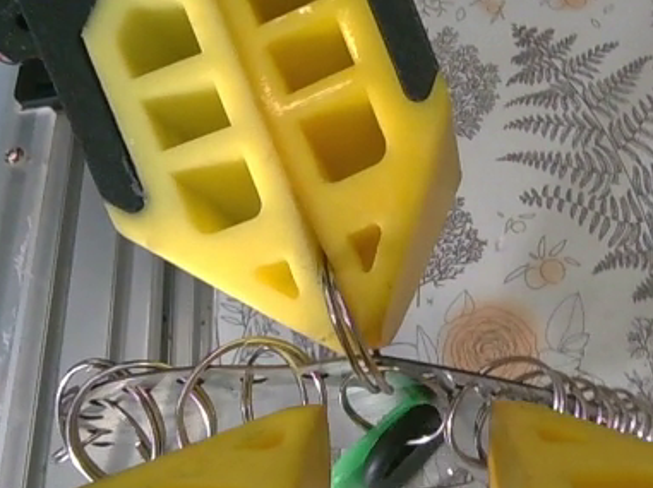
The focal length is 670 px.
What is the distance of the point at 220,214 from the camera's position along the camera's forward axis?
103 mm

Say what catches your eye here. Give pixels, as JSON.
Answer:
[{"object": "green key", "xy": [372, 476]}, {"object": "keyring", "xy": [533, 372]}]

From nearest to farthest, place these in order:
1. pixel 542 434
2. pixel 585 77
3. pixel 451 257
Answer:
pixel 542 434 → pixel 451 257 → pixel 585 77

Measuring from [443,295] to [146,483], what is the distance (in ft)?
0.711

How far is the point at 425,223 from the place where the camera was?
98 millimetres

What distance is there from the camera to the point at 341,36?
9.3 centimetres

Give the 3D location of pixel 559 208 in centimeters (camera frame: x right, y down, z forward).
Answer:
(10.2, -1.6, 28.5)

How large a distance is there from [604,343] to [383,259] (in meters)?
0.196

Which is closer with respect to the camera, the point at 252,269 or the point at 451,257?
the point at 252,269

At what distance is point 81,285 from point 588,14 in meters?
0.281

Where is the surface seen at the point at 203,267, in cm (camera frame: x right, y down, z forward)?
(-1.7, 0.3, 9.6)

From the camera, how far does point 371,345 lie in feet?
0.318

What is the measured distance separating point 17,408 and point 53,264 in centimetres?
6.5

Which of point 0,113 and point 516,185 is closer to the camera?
point 516,185

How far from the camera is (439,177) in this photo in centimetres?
9.6

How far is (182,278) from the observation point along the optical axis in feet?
1.034

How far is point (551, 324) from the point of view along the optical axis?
0.872 feet

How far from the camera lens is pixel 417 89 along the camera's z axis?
0.297 ft
